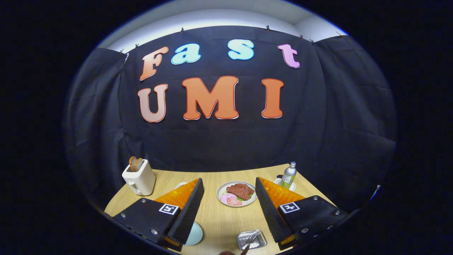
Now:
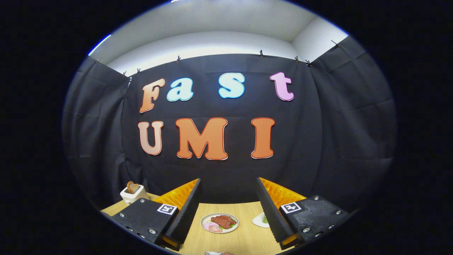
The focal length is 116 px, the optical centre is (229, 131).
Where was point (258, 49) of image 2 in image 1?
[265, 25]
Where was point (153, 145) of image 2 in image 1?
[155, 111]
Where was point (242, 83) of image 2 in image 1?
[251, 48]
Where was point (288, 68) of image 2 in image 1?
[294, 42]
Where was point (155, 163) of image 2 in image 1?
[158, 131]
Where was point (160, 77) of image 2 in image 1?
[163, 46]
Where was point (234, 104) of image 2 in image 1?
[244, 65]
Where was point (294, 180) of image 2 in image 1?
[300, 144]
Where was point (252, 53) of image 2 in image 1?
[259, 27]
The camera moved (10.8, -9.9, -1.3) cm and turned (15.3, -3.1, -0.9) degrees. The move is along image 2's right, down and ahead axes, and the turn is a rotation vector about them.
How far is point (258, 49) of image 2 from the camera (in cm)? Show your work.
In image 1: (265, 25)
Lens distortion: too large to triangulate
Depth by eye ~ 78.9 cm
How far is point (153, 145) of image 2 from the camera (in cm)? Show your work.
In image 1: (155, 111)
Lens distortion: too large to triangulate
Depth by eye ~ 76.7 cm
